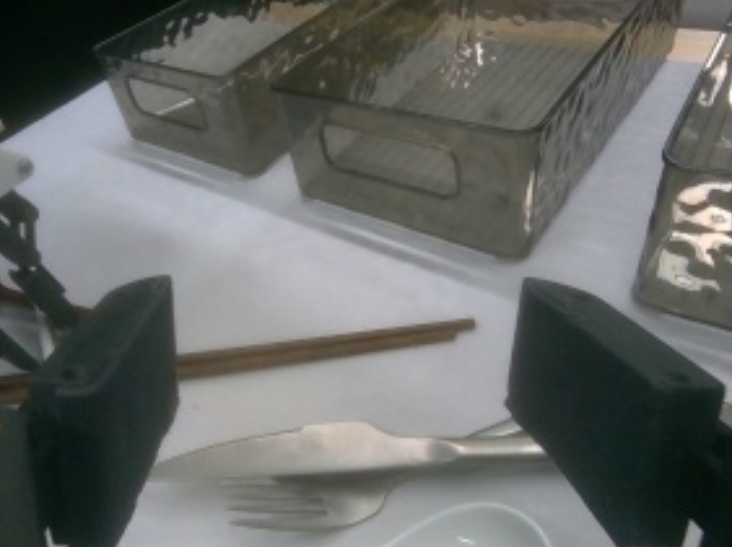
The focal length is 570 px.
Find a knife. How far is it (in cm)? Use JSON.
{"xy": [343, 447], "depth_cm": 21.7}
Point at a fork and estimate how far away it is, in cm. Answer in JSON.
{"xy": [307, 501], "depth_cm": 21.5}
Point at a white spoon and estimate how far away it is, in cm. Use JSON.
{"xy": [478, 545], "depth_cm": 18.4}
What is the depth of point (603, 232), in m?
0.289
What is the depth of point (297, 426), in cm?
24.6
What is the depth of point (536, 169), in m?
0.249
